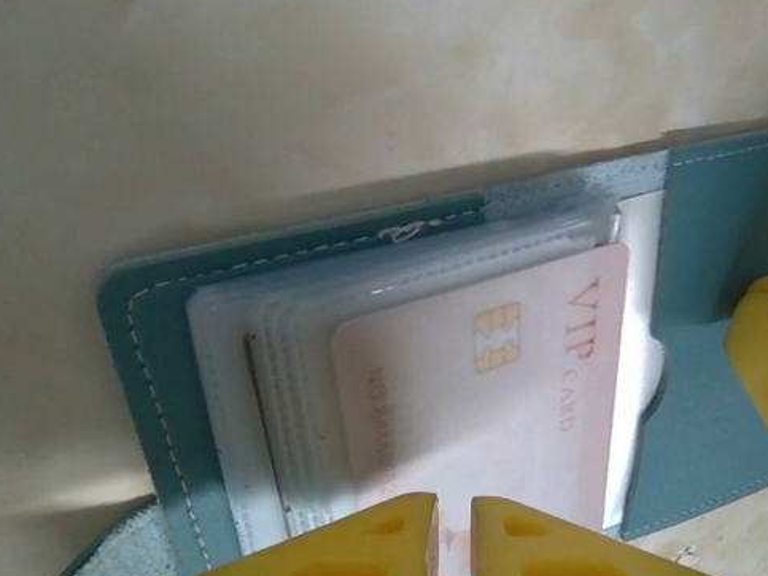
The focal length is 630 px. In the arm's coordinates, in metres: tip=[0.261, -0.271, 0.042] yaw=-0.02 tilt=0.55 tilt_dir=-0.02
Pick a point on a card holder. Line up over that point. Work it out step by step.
Card holder: at (732, 293)
Where the gripper would land: (409, 466)
Error right in the picture ≈ 0.090 m
Error up in the picture ≈ 0.008 m
Picture right, in the arm's axes = (cos(yaw), sin(yaw)) = (cos(-0.02), sin(-0.02)) = (1.000, -0.020)
Picture up, in the arm's axes = (-sin(yaw), cos(yaw)) = (0.020, 1.000)
Move = error right × picture right + error up × picture up = 0.090 × (1.000, -0.020) + 0.008 × (0.020, 1.000) = (0.090, 0.006) m
Target = tip + move = (0.261, -0.271) + (0.090, 0.006) = (0.351, -0.265) m
Length of the move = √(0.090² + 0.006²) = 0.090 m
Lined up before the move (within 0.02 m)? 0.090 ≥ 0.02, so no
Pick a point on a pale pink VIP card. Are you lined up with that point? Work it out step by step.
Pale pink VIP card: at (493, 389)
Where the gripper would land: (409, 466)
Error right in the picture ≈ 0.017 m
Error up in the picture ≈ 0.010 m
Picture right, in the arm's axes = (cos(yaw), sin(yaw)) = (cos(-0.02), sin(-0.02)) = (1.000, -0.020)
Picture up, in the arm's axes = (-sin(yaw), cos(yaw)) = (0.020, 1.000)
Move = error right × picture right + error up × picture up = 0.017 × (1.000, -0.020) + 0.010 × (0.020, 1.000) = (0.017, 0.010) m
Target = tip + move = (0.261, -0.271) + (0.017, 0.010) = (0.278, -0.261) m
Length of the move = √(0.017² + 0.010²) = 0.01972 m
Lined up (within 0.02 m)? 0.01972 < 0.02, so yes
